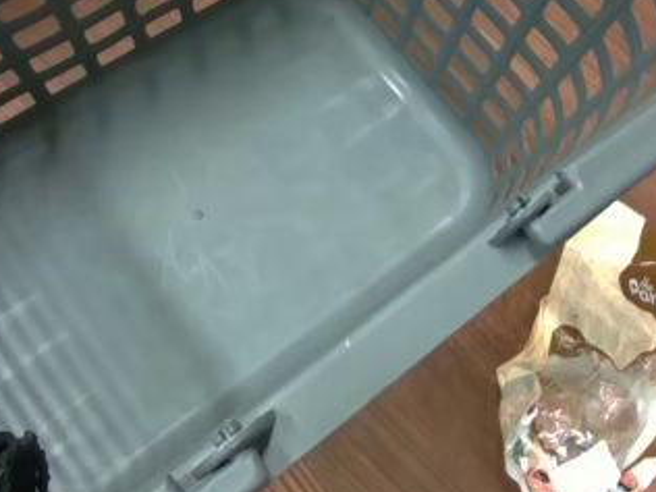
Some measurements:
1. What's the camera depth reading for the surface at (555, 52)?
Approximately 352 millimetres
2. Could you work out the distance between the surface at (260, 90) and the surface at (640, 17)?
Approximately 253 millimetres
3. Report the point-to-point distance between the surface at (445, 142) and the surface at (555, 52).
Approximately 118 millimetres
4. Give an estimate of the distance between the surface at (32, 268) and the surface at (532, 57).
Approximately 321 millimetres
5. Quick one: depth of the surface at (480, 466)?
Approximately 428 millimetres
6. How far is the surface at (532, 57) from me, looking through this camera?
Approximately 358 millimetres
